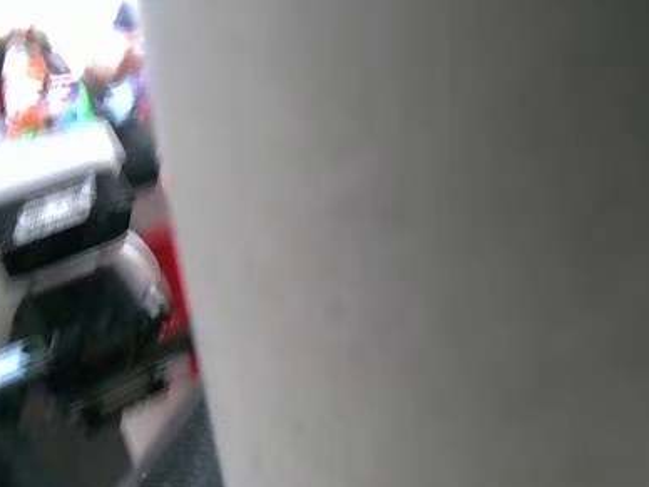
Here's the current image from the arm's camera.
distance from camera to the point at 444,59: 0.04m
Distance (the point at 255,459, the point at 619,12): 0.05m
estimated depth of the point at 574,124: 0.04m
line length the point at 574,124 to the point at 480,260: 0.01m
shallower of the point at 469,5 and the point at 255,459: the point at 469,5
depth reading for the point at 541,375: 0.05m
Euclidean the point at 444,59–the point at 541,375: 0.02m
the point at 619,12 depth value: 0.04m
